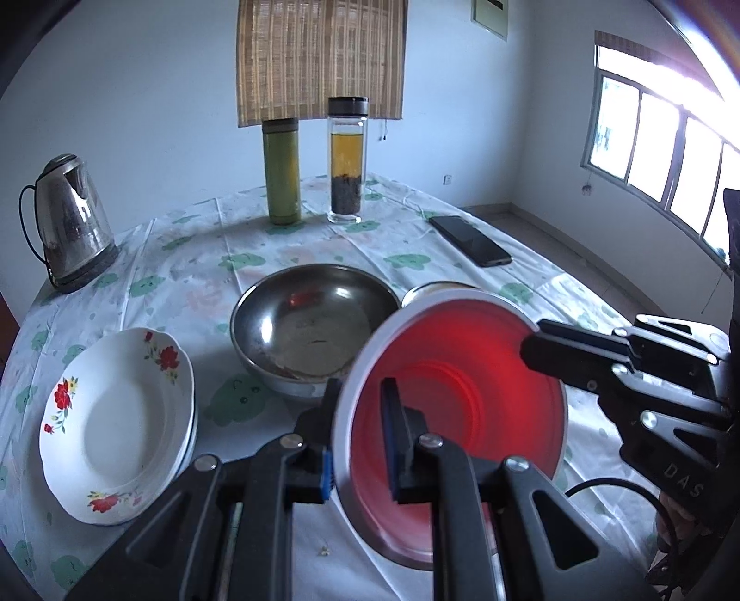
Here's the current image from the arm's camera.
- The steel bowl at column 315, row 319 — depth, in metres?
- Approx. 0.240 metres.
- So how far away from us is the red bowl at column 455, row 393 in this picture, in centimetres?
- Approx. 14.6 centimetres.
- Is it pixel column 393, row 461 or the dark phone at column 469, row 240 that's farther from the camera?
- The dark phone at column 469, row 240.
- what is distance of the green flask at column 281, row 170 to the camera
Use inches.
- Approx. 15.9 inches.
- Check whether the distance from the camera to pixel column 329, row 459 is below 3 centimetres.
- No.
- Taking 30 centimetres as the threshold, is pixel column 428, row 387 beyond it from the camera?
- No.
